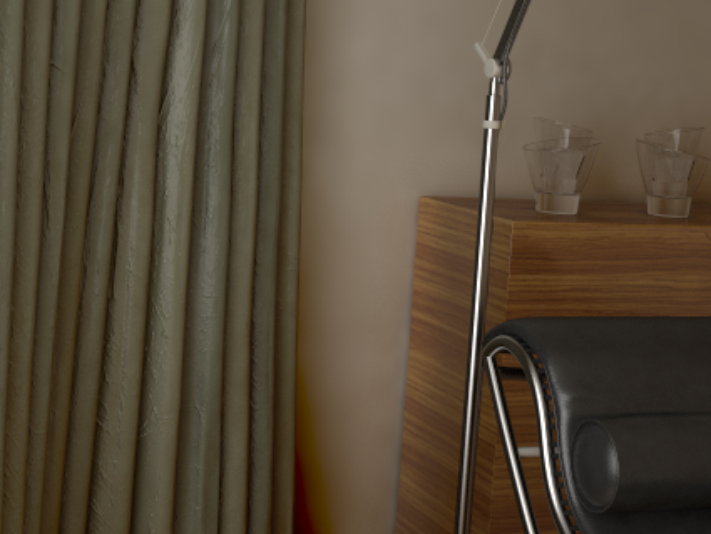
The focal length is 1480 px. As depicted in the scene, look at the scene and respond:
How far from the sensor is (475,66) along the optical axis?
323cm

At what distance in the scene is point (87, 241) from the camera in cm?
235

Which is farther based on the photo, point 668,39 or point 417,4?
point 668,39

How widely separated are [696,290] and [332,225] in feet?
2.49

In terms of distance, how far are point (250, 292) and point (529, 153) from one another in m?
0.67

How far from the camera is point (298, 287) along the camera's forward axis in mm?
2893

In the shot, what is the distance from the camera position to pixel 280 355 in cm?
288

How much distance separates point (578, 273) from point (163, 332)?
844mm

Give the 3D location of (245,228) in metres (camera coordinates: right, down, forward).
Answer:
(-0.20, -0.07, 2.68)

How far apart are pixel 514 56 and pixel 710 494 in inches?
54.2

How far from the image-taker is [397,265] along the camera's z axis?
3229 millimetres

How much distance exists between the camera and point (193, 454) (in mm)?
2659

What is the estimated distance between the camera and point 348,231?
125 inches

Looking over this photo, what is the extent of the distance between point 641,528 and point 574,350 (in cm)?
27

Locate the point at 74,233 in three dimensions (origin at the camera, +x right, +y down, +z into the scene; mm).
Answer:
(-431, -52, 2256)

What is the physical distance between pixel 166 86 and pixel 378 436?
3.64 ft

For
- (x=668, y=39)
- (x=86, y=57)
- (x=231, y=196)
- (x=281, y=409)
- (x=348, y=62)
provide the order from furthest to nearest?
(x=668, y=39)
(x=348, y=62)
(x=281, y=409)
(x=231, y=196)
(x=86, y=57)

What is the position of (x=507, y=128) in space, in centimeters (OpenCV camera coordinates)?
(34, -31, 328)

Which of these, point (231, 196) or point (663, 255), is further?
point (663, 255)

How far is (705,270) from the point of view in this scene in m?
3.00

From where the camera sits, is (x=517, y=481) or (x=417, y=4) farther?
(x=417, y=4)

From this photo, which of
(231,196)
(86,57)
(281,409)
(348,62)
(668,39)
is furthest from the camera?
(668,39)

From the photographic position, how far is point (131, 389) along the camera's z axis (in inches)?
97.8
